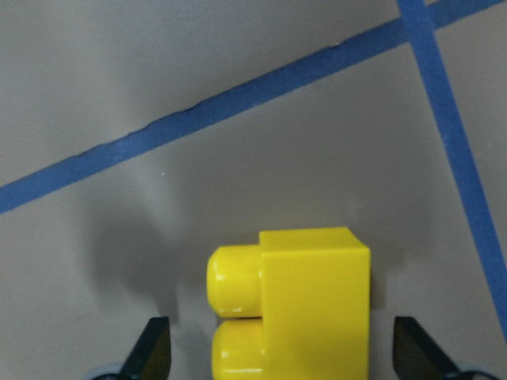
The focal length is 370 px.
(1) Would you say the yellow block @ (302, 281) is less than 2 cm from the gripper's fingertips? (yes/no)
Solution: No.
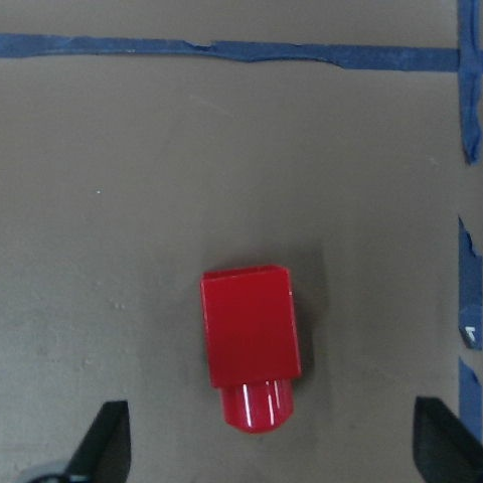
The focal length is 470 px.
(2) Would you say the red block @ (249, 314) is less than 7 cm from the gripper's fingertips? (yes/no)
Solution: Yes.
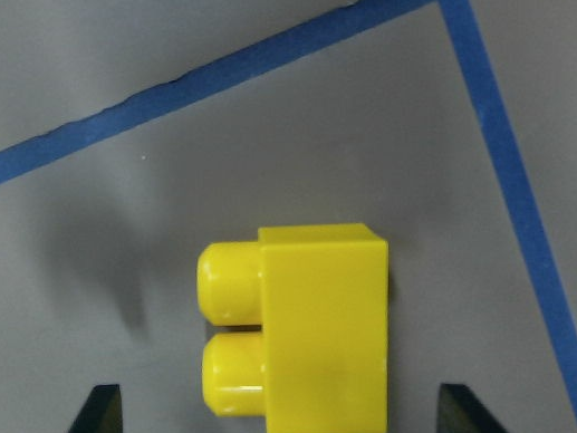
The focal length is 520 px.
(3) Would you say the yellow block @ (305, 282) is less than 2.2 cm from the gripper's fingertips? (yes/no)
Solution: No.
